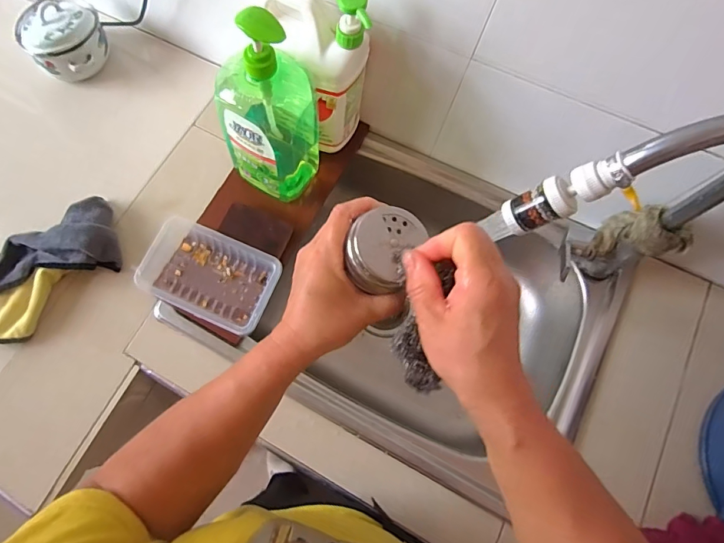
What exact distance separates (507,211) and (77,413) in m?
0.619

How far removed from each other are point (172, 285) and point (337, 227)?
0.413 meters

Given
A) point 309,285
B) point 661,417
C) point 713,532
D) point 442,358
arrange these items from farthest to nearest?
point 661,417, point 713,532, point 309,285, point 442,358

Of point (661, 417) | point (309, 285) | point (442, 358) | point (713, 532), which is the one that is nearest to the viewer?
point (442, 358)

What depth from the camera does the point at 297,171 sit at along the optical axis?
610 mm

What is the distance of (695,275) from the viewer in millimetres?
721

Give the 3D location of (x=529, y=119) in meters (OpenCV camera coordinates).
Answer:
(0.211, -0.197, 0.593)

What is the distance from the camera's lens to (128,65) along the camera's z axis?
752mm

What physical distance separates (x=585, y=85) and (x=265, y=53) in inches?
14.51

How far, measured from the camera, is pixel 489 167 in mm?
701

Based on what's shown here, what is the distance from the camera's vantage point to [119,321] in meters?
0.611

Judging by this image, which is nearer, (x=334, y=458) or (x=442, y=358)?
(x=442, y=358)

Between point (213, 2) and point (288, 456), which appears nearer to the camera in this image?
point (288, 456)

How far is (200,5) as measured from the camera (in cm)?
65.1

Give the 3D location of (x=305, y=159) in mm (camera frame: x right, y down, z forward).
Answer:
(-86, -164, 634)

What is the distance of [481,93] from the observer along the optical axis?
1.930 feet

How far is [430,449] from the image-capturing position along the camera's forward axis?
23.68 inches

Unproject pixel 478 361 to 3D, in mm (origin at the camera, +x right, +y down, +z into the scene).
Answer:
(65, 52, 262)

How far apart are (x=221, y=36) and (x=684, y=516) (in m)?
0.951

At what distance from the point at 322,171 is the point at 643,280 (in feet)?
1.653

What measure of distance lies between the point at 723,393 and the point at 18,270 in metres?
1.019

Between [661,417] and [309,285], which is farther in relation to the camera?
[661,417]

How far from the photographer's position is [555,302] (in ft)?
2.459
